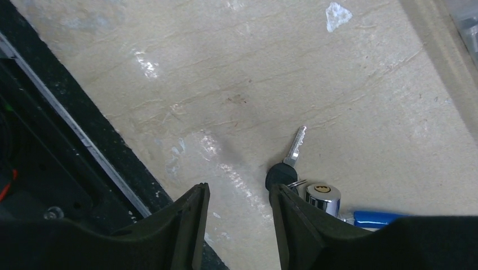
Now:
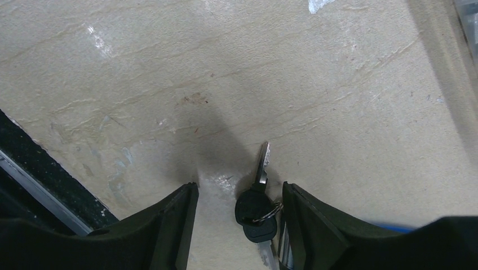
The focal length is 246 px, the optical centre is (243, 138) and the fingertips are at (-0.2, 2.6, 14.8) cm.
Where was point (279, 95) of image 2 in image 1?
[303, 97]
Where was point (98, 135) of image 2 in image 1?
[161, 127]
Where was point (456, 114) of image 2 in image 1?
[465, 114]
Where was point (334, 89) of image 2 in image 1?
[350, 91]
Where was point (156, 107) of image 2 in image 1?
[206, 106]
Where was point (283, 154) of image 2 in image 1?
[307, 147]
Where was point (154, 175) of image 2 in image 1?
[201, 161]
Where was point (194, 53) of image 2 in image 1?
[236, 64]
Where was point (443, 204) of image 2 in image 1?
[461, 200]
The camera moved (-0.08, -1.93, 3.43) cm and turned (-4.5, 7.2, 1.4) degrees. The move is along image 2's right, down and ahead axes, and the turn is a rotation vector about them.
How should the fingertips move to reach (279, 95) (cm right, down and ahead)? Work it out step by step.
In image 1: (303, 97)
Lens distortion: small
Without the rotation = (303, 97) rotated by (4.5, -7.2, -1.4) degrees = (271, 77)
Parallax in y = 77 - 95 = -18 px
Pixels from centre = 77 - 138 = -61 px
Depth = (focal length * move down - pixels from centre * move ahead) / parallax = (246 * (-1.93) - (-61) * 3.43) / (-18) = (-474.78 - (-209.23)) / (-18) = -265.55 / (-18) = 14.8 cm
Right of the camera = (x - centre x) * depth / focal length = (279 - 243) * 14.8 / 246 = 2.2 cm
Down from the camera = (y - centre y) * depth / focal length = (95 - 138) * 14.8 / 246 = -2.6 cm
From the fingertips = (right, down, depth) - fingertips = (2.2, -2.6, 14.8) - (-0.2, 2.6, 14.8) = (2.4, -5.2, 0.0) cm
If I closed now, would that point be between the fingertips? no
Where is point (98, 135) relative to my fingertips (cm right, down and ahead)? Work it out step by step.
In image 1: (161, 127)
Lens distortion: small
Without the rotation = (161, 127) rotated by (4.5, -7.2, -1.4) degrees = (124, 109)
Parallax in x = 124 - 98 = 26 px
Pixels from centre = 124 - 243 = -119 px
Depth = (focal length * move right - pixels from centre * move ahead) / parallax = (246 * (-0.08) - (-119) * 3.43) / 26 = (-19.68 - (-408.17)) / 26 = 388.49 / 26 = 14.9 cm
Right of the camera = (x - centre x) * depth / focal length = (98 - 243) * 14.9 / 246 = -8.8 cm
Down from the camera = (y - centre y) * depth / focal length = (135 - 138) * 14.9 / 246 = -0.2 cm
From the fingertips = (right, down, depth) - fingertips = (-8.8, -0.2, 14.9) - (-0.2, 2.6, 14.8) = (-8.6, -2.8, 0.1) cm
If I closed now, would that point be between the fingertips? no
